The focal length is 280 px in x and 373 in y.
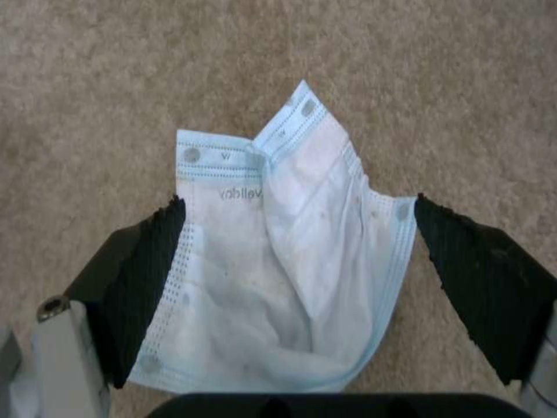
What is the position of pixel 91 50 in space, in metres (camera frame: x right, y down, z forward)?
(-0.110, -0.070, 0.165)

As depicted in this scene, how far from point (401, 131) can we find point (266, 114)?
8.5 cm

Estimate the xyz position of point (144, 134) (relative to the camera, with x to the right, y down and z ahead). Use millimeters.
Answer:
(-74, -30, 155)

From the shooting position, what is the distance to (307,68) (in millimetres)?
181

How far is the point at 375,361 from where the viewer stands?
136mm

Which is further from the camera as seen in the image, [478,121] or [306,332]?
[478,121]

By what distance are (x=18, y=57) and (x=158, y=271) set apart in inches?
5.65

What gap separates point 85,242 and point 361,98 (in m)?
0.165

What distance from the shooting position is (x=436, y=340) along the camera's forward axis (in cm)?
14.3

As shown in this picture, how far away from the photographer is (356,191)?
0.466 feet

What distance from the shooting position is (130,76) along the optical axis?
16.4 cm

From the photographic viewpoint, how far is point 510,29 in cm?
21.5

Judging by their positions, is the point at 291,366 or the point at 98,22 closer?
the point at 291,366

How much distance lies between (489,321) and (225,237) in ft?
0.338

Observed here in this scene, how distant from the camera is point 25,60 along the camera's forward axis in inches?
6.23

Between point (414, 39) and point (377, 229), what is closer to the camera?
point (377, 229)

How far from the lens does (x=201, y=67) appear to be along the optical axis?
17.2cm

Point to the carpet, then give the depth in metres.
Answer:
[115, 75], 0.163 metres
